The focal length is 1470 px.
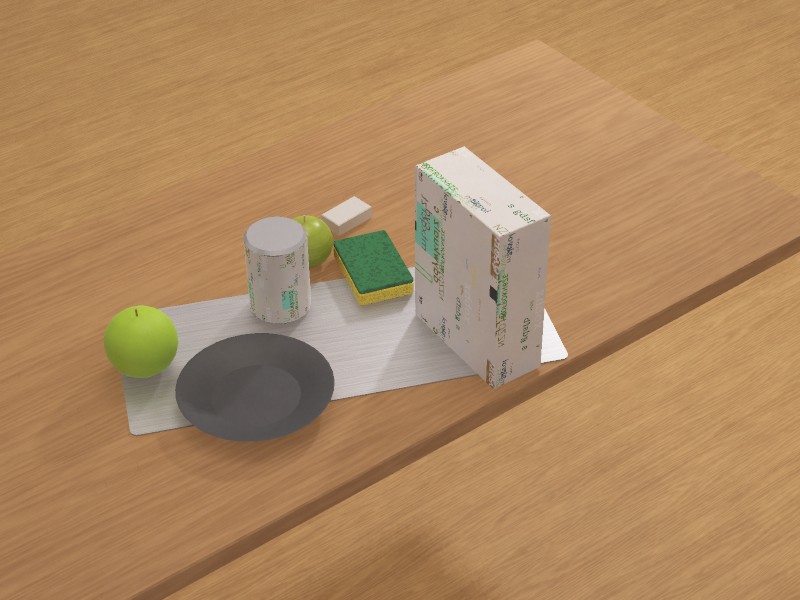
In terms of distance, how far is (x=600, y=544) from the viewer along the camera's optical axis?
2.387 m

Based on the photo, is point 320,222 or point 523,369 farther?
point 320,222

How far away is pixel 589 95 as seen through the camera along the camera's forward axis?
2146mm

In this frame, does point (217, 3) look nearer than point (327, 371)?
No

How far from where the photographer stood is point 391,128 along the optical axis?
2083 mm

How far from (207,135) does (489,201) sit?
184.4 cm

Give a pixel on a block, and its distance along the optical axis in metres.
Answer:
(347,215), 1.894 metres

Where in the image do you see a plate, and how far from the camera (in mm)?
[254,387], 1664 mm

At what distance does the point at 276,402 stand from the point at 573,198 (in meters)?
0.538

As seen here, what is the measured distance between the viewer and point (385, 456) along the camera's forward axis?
5.210 feet

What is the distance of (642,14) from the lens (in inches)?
146.86

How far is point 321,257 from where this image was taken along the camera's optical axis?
1.812 m

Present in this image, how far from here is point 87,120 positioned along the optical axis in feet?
11.064

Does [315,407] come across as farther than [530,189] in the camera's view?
No

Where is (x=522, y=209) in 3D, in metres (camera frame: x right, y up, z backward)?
(0.130, 0.096, -1.562)

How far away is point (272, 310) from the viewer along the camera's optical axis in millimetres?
1737

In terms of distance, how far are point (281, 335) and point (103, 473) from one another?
267 millimetres

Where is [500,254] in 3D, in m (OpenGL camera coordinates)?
(0.105, 0.048, -1.542)

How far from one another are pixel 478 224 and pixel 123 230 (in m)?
0.562
